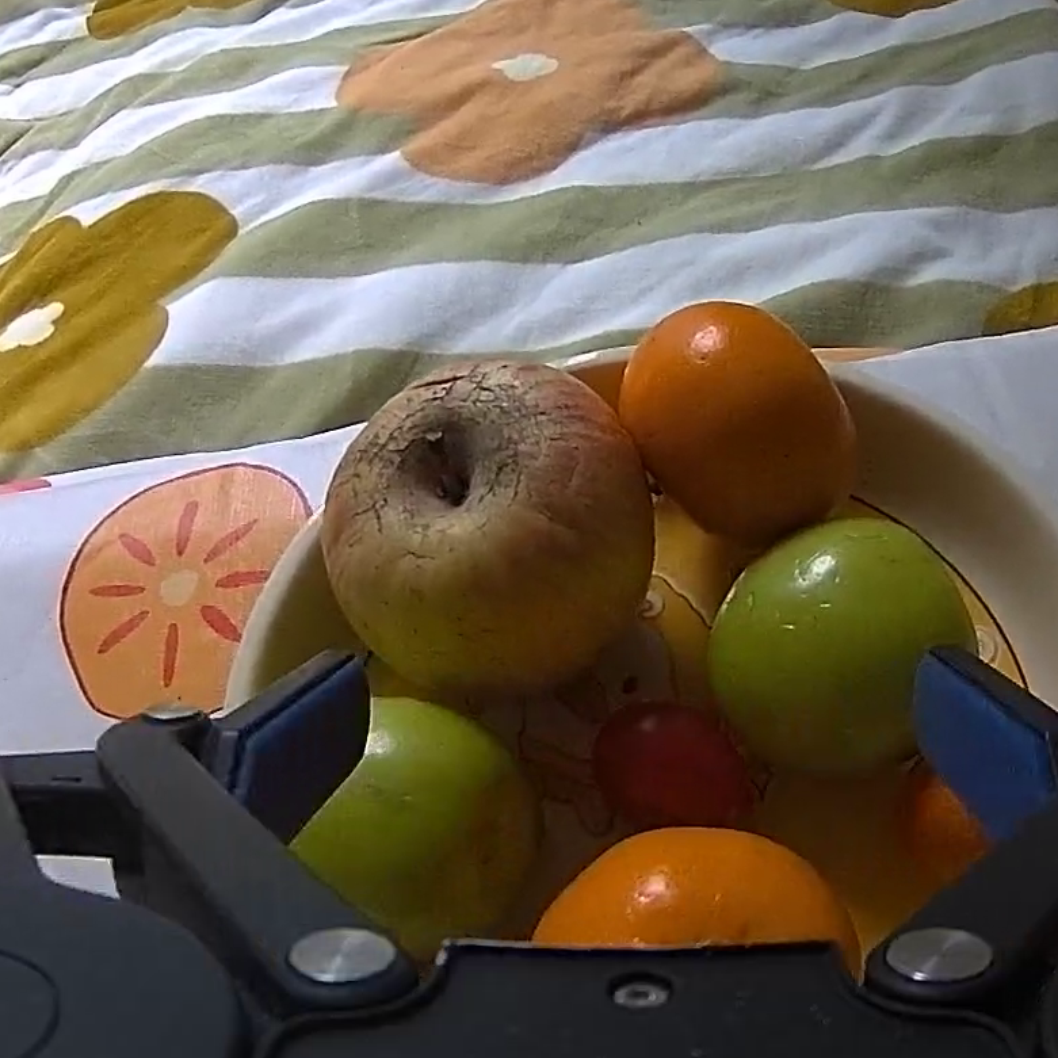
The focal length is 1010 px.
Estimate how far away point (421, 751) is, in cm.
17.5
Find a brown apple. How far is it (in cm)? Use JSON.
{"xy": [489, 508], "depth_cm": 19.2}
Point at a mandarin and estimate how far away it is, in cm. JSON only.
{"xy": [661, 886], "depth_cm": 15.9}
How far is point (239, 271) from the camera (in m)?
0.60
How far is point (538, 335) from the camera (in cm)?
57.1
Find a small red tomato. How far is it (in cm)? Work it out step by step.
Position in the image: (669, 764)
Edges: (592, 764), (747, 764)
Apparent size = 747 - 592 = 155 px
True size ≈ 3.1 cm
Depth = focal length * true size / apparent size = 1010 * 3.1 / 155 = 20.2 cm
